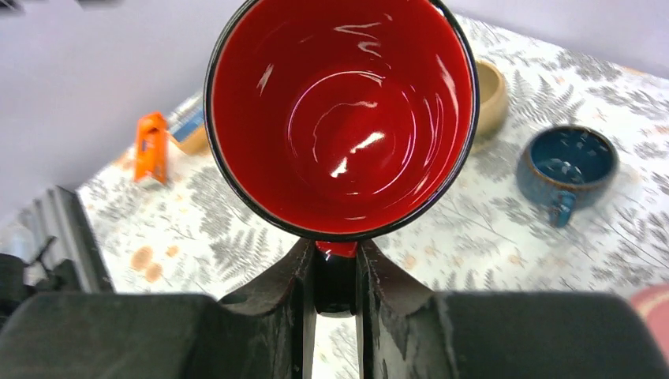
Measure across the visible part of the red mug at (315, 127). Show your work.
Physical size ≈ 8.8 cm
Edges: (206, 127), (474, 127)
Size in pixels = 474 − 206 = 268 px
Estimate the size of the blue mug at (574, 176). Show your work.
Physical size ≈ 8.4 cm
Edges: (536, 135), (596, 200)
Size in pixels = √((596 − 536)² + (200 − 135)²) = 88 px
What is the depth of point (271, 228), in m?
0.47
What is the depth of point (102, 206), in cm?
60.4
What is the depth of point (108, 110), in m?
0.66
